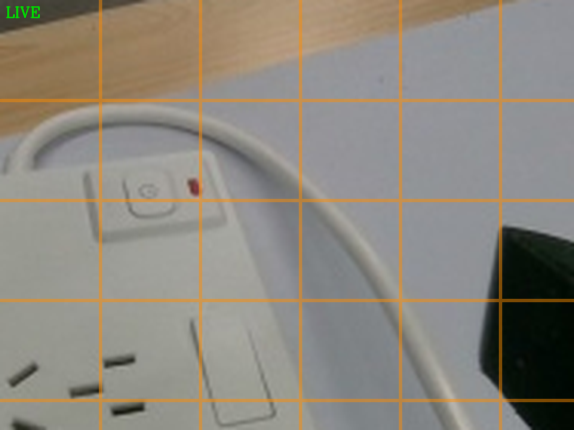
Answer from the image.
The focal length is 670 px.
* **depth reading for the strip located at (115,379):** 15.5 cm
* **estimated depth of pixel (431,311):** 21.8 cm
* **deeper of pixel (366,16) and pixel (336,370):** pixel (366,16)
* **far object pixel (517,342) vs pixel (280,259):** pixel (280,259)
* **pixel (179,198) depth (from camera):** 19.6 cm
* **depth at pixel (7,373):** 15.0 cm
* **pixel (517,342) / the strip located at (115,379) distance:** 9.3 cm
